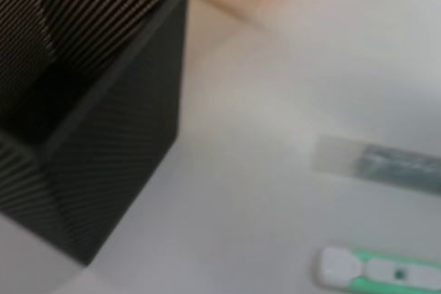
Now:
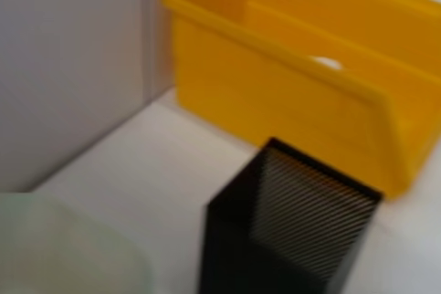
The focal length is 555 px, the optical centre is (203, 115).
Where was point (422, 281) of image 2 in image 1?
[297, 97]
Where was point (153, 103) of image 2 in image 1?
out of view
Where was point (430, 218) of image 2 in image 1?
[321, 8]
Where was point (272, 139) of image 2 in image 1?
out of view
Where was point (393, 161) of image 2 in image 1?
out of view
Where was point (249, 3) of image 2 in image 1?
out of view
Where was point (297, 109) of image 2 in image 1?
out of view
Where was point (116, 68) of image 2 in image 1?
out of view
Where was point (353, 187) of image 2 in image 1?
out of view
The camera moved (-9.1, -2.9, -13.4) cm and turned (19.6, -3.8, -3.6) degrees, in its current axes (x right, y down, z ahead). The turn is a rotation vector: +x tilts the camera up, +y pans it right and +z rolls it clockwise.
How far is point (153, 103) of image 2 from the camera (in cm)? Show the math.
Same point in image 1: out of view, so can't triangulate
Depth ≈ 51.4 cm
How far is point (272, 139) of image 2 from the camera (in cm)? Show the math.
Same point in image 1: out of view, so can't triangulate
Depth ≈ 33.5 cm
